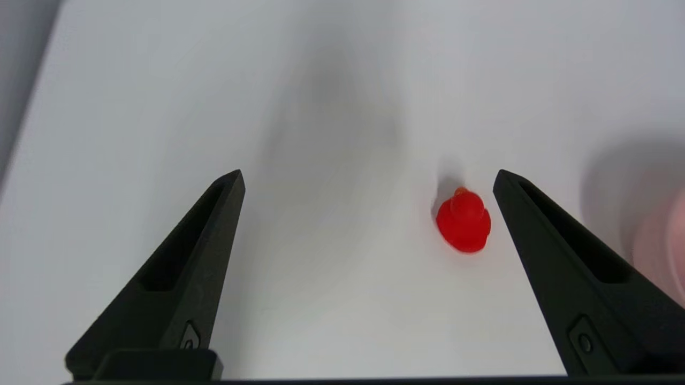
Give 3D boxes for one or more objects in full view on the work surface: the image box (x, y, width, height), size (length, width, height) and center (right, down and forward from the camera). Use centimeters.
small red toy: [436, 187, 55, 66]; [4.9, 3.7, 4.3]; [10.3, 2.8, 29.4] cm

